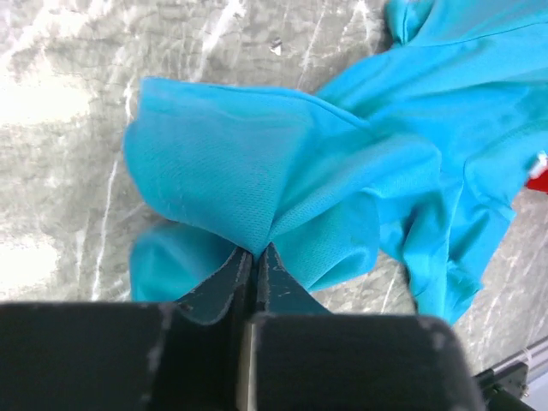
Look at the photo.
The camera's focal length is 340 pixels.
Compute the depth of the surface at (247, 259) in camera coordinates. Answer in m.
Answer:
0.118 meters
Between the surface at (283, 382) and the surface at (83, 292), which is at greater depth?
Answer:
the surface at (83, 292)
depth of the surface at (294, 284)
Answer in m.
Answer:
0.094 meters
